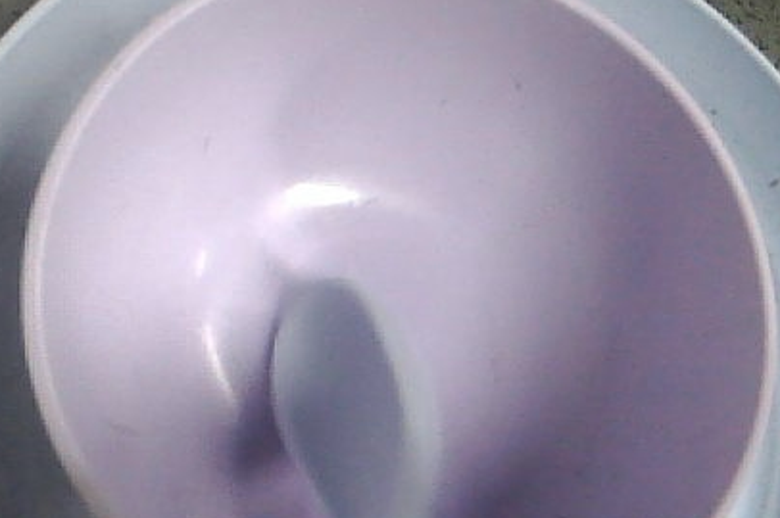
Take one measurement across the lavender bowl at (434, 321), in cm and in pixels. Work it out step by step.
Real span ≈ 13.5 cm
Edge pixels: (74, 113), (735, 496)
Span in the image = √((735 - 74)² + (496 - 113)²) = 764 px
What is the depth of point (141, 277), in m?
0.192
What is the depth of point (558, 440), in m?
0.207
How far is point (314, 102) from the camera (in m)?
0.210
